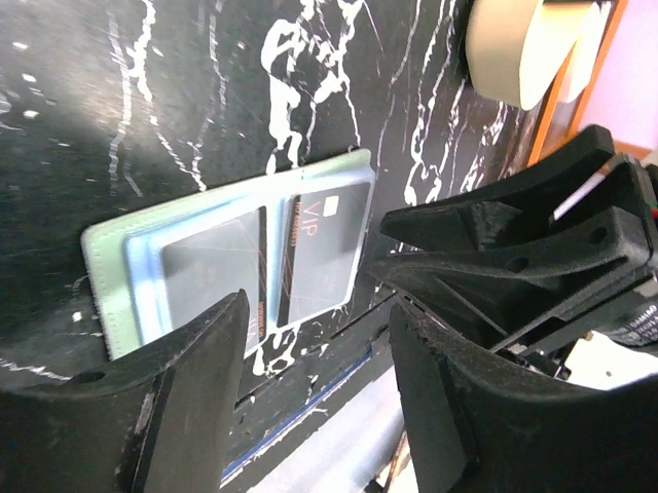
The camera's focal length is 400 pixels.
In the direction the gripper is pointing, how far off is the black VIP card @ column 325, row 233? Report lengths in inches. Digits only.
2.7
